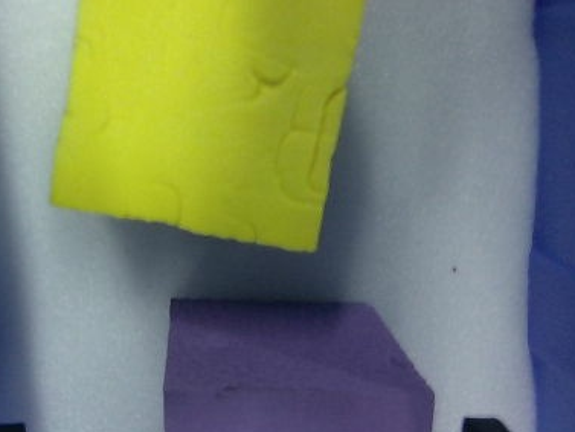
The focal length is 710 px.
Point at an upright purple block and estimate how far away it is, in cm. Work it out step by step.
Position in the image: (293, 428)
Edges: (165, 425), (430, 425)
Span in the image = 430 - 165 = 265 px
True span: about 5.9 cm
Depth = focal length * true span / span in the image = 710 * 5.9 / 265 = 15.8 cm
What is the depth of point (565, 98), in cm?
19.1
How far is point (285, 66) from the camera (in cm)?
14.8
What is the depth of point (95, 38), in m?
0.149
